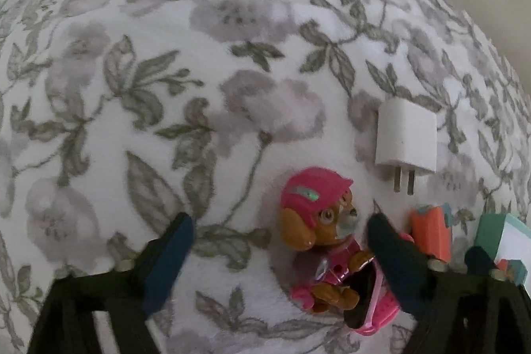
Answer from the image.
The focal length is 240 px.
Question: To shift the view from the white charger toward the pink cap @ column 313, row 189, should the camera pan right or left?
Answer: left

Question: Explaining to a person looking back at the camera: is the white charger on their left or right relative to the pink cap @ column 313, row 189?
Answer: left

